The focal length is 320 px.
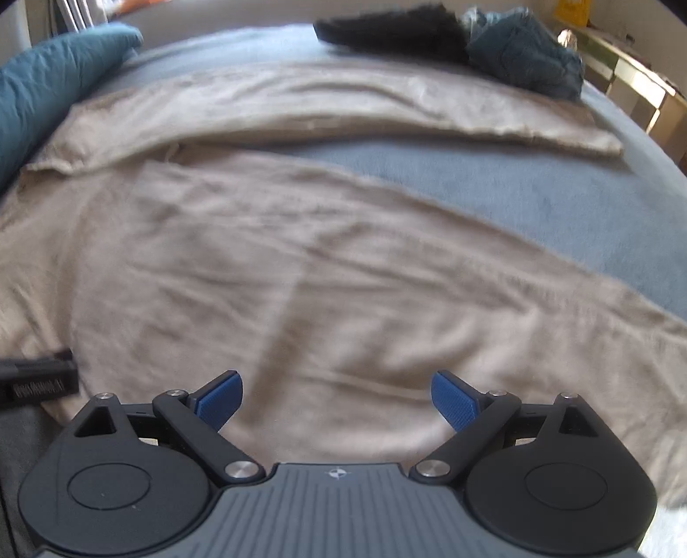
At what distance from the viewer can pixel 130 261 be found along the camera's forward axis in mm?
207

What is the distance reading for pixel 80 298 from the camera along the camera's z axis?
0.193m

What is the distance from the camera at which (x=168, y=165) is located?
25.5cm

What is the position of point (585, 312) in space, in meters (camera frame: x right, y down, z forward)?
(0.182, 0.022, 0.195)

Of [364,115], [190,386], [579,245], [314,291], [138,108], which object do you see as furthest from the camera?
[138,108]

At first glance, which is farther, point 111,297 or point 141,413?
point 111,297

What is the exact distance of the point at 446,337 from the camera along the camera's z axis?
18.3cm

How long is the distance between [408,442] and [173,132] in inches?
13.00

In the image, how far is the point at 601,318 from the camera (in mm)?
192

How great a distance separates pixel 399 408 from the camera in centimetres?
16.1

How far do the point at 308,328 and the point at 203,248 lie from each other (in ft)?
0.309

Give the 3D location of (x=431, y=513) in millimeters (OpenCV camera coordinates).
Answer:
(16, 41, 45)

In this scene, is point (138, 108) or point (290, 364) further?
point (138, 108)

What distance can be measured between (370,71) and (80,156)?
0.412 meters

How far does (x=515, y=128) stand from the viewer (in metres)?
0.326

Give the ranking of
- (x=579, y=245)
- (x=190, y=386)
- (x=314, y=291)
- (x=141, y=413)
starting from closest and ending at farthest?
1. (x=141, y=413)
2. (x=190, y=386)
3. (x=314, y=291)
4. (x=579, y=245)

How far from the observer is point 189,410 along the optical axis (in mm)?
79

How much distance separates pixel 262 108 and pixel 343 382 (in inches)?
12.20

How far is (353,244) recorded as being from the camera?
214mm

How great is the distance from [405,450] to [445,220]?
161 millimetres

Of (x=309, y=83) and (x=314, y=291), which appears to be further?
(x=309, y=83)

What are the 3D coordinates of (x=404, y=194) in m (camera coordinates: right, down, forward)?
(0.046, -0.065, 0.241)

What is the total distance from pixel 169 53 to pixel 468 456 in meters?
0.875
